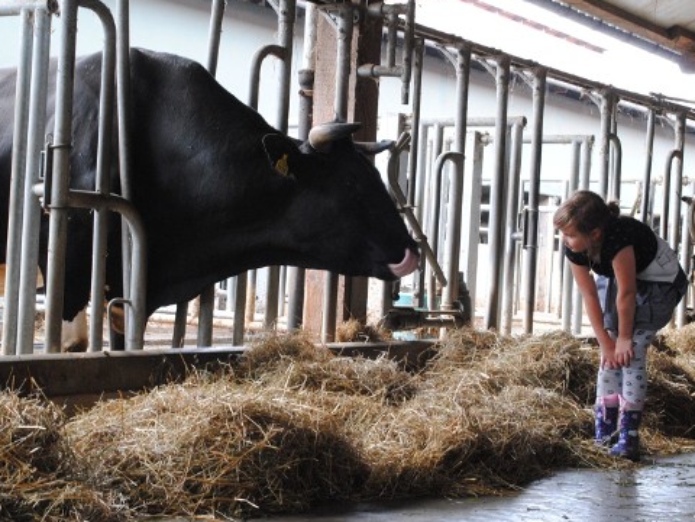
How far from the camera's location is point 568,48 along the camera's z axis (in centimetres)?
1932

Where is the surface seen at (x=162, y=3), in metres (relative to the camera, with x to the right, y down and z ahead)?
(-2.13, -2.96, 13.82)

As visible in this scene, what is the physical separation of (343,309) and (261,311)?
4.57 meters

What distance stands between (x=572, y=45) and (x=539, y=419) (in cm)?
1521

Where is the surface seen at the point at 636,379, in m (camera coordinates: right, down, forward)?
(1.23, 0.50, 5.12)

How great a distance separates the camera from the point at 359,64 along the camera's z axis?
6.76 meters

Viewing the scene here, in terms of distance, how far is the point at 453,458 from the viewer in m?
4.23

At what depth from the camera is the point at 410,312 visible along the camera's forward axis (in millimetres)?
6990

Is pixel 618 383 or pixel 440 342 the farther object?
pixel 440 342

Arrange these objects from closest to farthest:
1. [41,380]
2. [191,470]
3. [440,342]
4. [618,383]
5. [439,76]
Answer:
[191,470]
[41,380]
[618,383]
[440,342]
[439,76]

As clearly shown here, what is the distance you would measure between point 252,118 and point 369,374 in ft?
5.27

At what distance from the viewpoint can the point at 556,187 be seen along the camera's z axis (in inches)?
968

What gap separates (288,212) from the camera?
19.9ft

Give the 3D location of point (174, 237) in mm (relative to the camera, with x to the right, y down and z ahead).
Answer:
(-865, -119, 5994)

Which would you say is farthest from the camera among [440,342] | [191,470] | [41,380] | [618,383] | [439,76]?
[439,76]

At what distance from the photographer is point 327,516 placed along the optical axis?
3516mm

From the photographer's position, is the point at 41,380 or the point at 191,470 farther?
the point at 41,380

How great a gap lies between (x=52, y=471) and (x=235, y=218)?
284 centimetres

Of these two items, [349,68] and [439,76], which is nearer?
[349,68]

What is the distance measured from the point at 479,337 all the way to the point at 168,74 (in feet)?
6.96

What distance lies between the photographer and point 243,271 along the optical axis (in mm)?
6061

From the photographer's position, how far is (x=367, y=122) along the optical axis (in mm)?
6963

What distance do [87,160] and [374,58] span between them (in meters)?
1.92
